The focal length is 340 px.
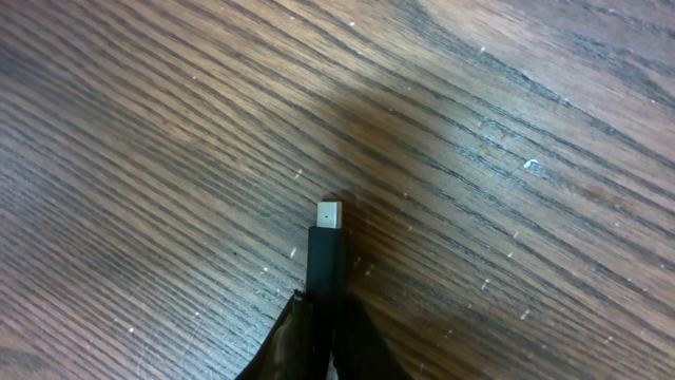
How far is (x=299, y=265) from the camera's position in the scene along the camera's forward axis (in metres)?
0.10

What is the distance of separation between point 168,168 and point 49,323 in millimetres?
70

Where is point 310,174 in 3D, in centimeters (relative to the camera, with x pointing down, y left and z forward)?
(-0.4, 0.7, 9.6)

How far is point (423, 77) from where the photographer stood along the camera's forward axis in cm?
9.0

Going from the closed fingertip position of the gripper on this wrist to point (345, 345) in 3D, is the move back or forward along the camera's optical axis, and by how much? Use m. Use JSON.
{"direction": "back", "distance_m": 0.025}

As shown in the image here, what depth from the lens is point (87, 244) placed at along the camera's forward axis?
0.361 ft

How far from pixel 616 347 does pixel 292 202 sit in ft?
0.30

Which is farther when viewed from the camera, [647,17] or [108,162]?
[108,162]

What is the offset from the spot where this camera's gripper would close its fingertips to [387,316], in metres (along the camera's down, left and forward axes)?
(0.001, -0.015, 0.000)

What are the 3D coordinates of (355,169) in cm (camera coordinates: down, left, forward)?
(-0.5, -0.6, 9.4)

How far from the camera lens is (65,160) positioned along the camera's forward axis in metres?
0.11

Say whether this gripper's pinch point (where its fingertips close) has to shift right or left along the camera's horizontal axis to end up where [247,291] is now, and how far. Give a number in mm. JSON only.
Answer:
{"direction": "left", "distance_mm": 26}

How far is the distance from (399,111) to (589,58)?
47 millimetres

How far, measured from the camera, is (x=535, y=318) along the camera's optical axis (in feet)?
0.29

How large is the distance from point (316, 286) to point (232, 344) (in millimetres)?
40

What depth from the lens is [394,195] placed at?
93 mm

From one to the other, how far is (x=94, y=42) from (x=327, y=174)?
8.4 cm

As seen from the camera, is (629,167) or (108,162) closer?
(629,167)

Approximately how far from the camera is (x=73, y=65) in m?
0.11

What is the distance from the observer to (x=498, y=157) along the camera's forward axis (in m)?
0.09

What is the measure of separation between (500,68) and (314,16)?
5.1cm

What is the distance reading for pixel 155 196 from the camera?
10.5cm

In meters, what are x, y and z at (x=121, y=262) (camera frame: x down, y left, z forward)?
(0.024, 0.068, 0.108)

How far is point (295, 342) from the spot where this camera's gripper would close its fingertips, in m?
0.03
